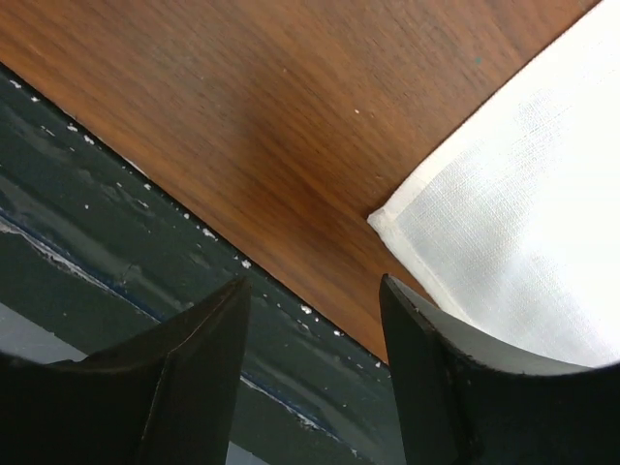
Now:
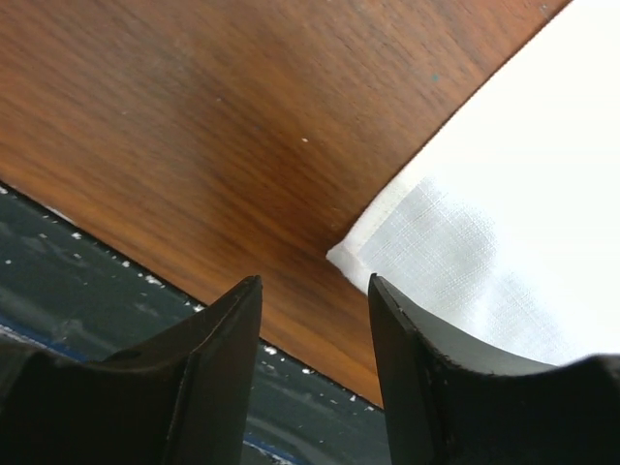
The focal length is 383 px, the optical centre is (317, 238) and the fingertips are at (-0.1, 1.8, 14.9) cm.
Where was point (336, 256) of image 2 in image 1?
[375, 220]
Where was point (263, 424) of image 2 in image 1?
[292, 383]
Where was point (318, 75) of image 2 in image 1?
[374, 52]
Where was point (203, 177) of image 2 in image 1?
[263, 140]
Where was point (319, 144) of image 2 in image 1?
[369, 116]
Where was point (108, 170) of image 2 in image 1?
[182, 129]
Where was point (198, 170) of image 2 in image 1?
[260, 133]
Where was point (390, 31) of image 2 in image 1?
[441, 16]
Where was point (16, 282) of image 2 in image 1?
[91, 226]
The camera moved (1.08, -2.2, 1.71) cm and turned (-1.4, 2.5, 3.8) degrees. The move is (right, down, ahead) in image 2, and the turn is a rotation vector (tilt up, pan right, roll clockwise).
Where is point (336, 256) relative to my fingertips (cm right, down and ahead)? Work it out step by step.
Same point in image 1: (375, 220)
Lens distortion: small
With the camera's turn undone = (375, 220) rotated by (1.4, -2.5, -3.8) degrees = (356, 208)
Parallax in y = 208 - 256 = -48 px
Pixels from centre = 208 - 238 = -30 px
Depth = (focal length × move down - pixels from centre × move ahead) / parallax = (383 × (-2.2) - (-30) × 1.71) / (-48) = (-842.6 - (-51.3)) / (-48) = -791.3 / (-48) = 16.5 cm
Right of the camera = (x - centre x) × depth / focal length = (336 - 317) × 16.5 / 383 = 0.8 cm
Down from the camera = (y - centre y) × depth / focal length = (256 - 238) × 16.5 / 383 = 0.8 cm
Offset = (right, down, depth) - fingertips = (0.8, 0.8, 16.5) - (-0.1, 1.8, 14.9) = (0.9, -1.0, 1.6) cm
Between the fingers? no
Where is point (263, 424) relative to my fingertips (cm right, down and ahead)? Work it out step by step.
Same point in image 1: (292, 383)
Lens distortion: small
With the camera's turn undone = (292, 383) rotated by (1.4, -2.5, -3.8) degrees = (285, 375)
Parallax in y = 375 - 424 = -49 px
Pixels from centre = 375 - 238 = 137 px
Depth = (focal length × move down - pixels from centre × move ahead) / parallax = (383 × (-2.2) - 137 × 1.71) / (-49) = (-842.6 - 234.27) / (-49) = -1076.87 / (-49) = 22.0 cm
Right of the camera = (x - centre x) × depth / focal length = (263 - 317) × 22.0 / 383 = -3.1 cm
Down from the camera = (y - centre y) × depth / focal length = (424 - 238) × 22.0 / 383 = 10.7 cm
Offset = (right, down, depth) - fingertips = (-3.1, 10.7, 22.0) - (-0.1, 1.8, 14.9) = (-3.0, 8.9, 7.1) cm
Between the fingers? no
